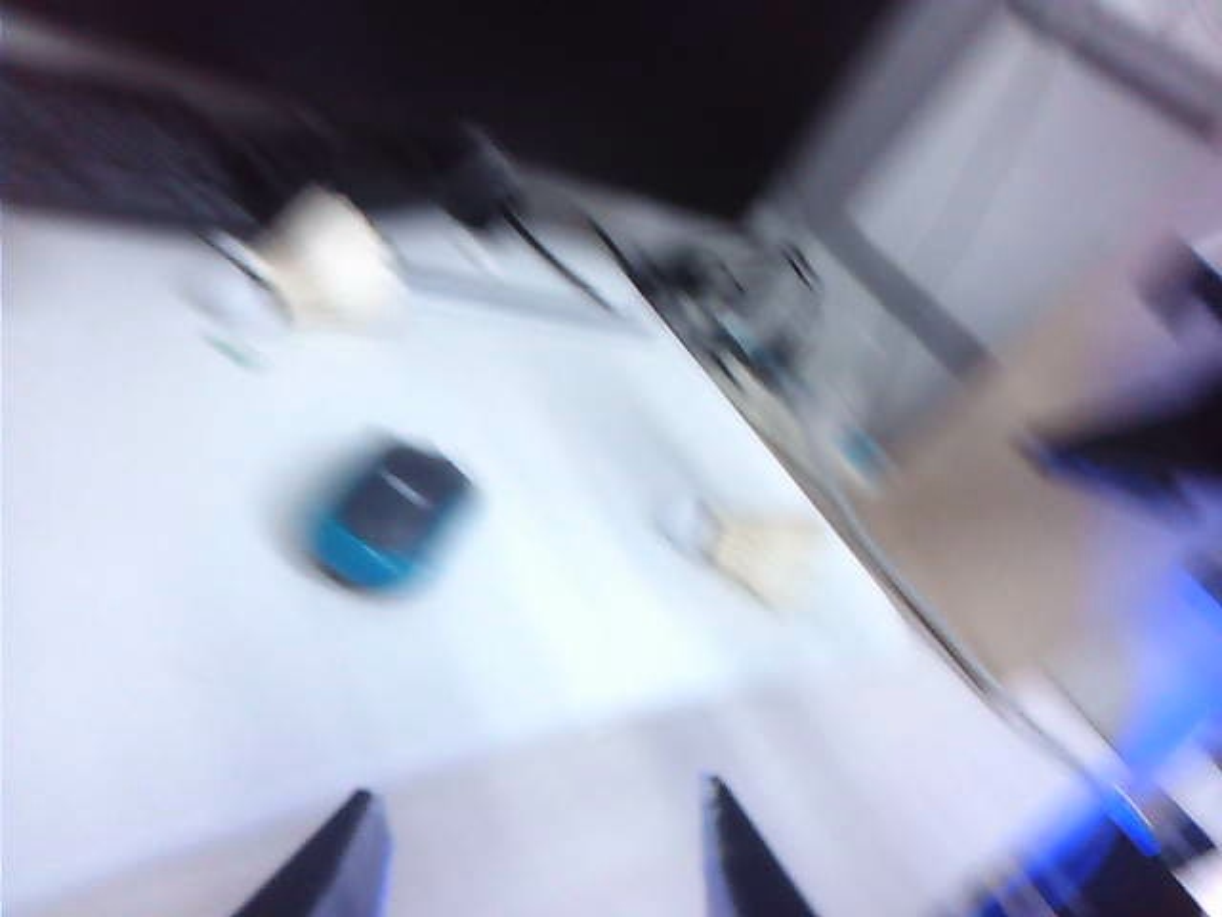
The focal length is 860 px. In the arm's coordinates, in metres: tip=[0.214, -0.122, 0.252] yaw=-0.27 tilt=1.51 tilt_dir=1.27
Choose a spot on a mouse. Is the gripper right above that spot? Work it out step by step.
Mouse: at (390, 514)
Where the gripper would land: below the image
Offset right in the image ~ -0.015 m
Offset up in the image ~ 0.219 m
Image right, in the arm's axes = (cos(yaw), sin(yaw)) = (cos(-0.27), sin(-0.27)) = (0.964, -0.267)
Image up, in the arm's axes = (-sin(yaw), cos(yaw)) = (0.267, 0.964)
Move = offset right * image right + offset up * image up = -0.015 * (0.964, -0.267) + 0.219 * (0.267, 0.964) = (0.044, 0.215) m
New position = tip + move = (0.214, -0.122) + (0.044, 0.215) = (0.258, 0.093) m
Distance to move = sqrt(0.044**2 + 0.215**2) = 0.219 m
Lined up (within 0.02 m)? 0.219 >= 0.02, so no
